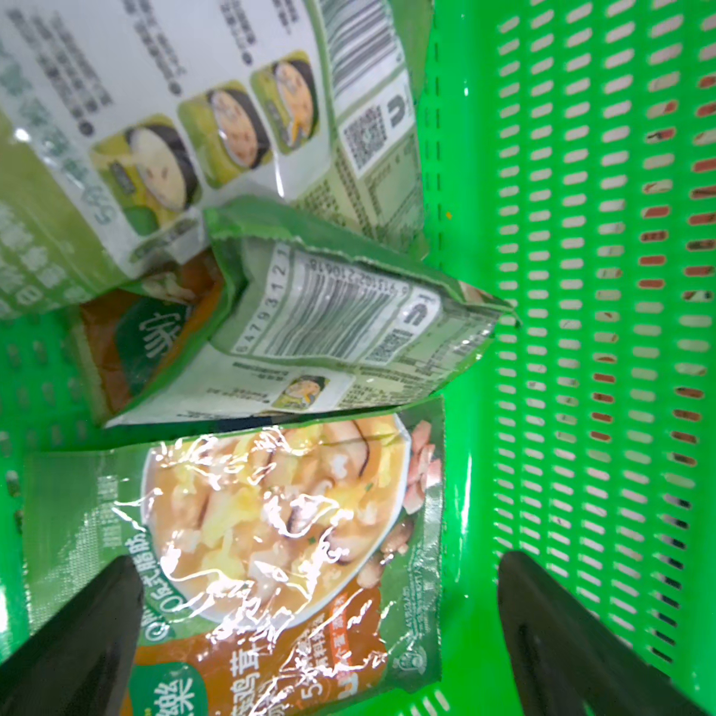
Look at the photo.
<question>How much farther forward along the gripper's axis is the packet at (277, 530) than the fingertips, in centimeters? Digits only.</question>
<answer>3.9</answer>
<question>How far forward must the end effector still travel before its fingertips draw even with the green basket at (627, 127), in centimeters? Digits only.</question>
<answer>8.6</answer>
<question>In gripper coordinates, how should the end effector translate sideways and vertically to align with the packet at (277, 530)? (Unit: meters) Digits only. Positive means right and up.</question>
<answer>[-0.015, -0.032]</answer>
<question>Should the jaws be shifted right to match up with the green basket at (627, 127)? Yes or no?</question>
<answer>yes</answer>
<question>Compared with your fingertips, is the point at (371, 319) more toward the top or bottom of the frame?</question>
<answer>top</answer>
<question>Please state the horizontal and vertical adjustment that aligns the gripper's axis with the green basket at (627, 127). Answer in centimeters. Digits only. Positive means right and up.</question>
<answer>[10.1, 8.9]</answer>
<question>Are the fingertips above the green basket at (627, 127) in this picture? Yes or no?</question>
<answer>no</answer>
